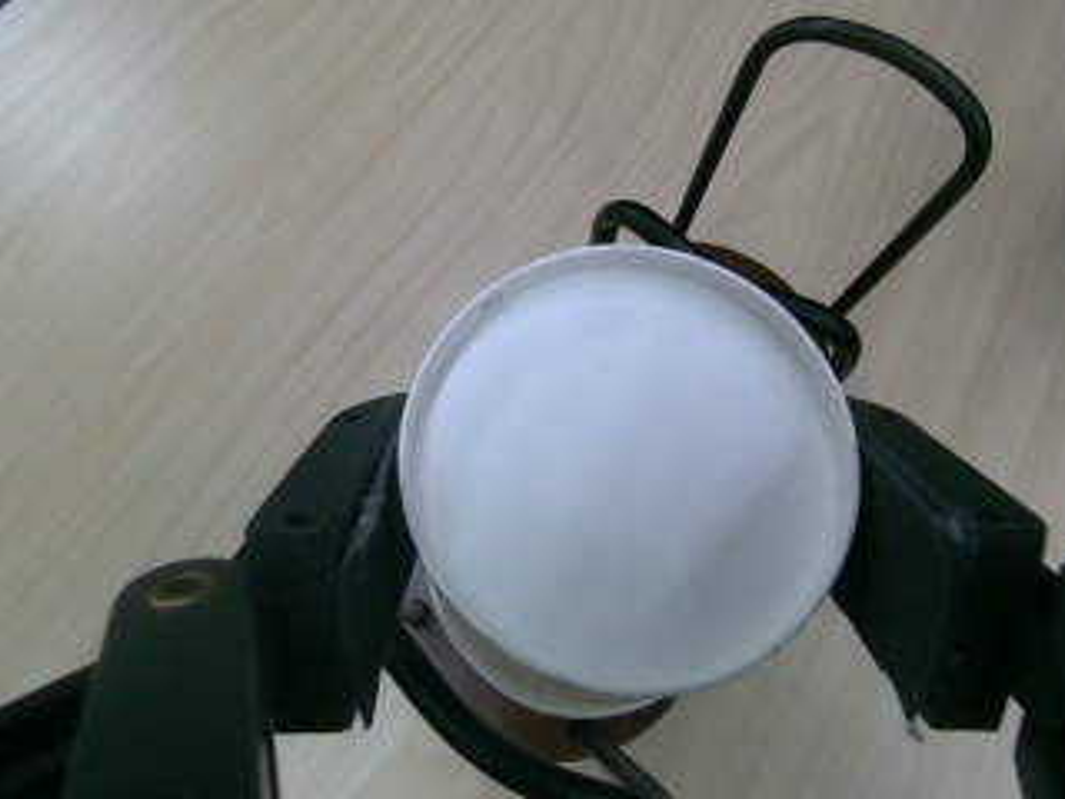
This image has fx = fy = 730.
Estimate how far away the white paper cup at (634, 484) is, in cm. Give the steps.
True size ≈ 5.0 cm
Endpoints: (557, 254), (702, 687)
Apparent size = √((702 - 557)² + (687 - 254)²) = 457 px
Distance from the camera = focal length × true size / apparent size = 730 × 5.0 / 457 = 8.0 cm
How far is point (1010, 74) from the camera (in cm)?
35.5
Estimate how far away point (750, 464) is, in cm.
8.2
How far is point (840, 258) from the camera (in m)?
0.312
